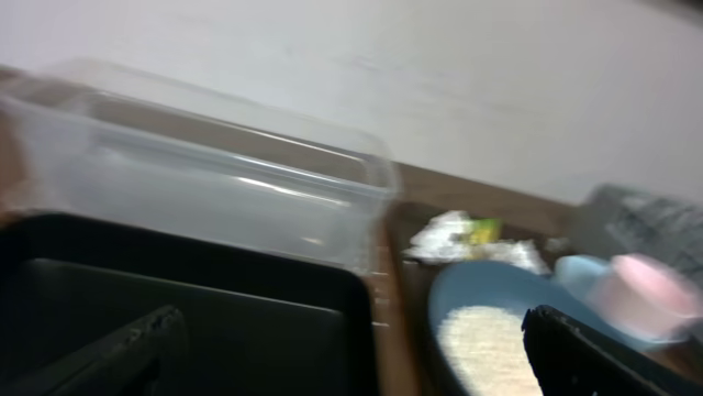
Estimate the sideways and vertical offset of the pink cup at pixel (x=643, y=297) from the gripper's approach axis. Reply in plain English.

The alignment correction needed for the pink cup at pixel (x=643, y=297) in the end effector's frame is 0.26 m to the right and 0.15 m down.

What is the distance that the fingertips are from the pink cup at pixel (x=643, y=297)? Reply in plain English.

The Euclidean distance from the gripper fingertips to the pink cup at pixel (x=643, y=297) is 0.35 m.

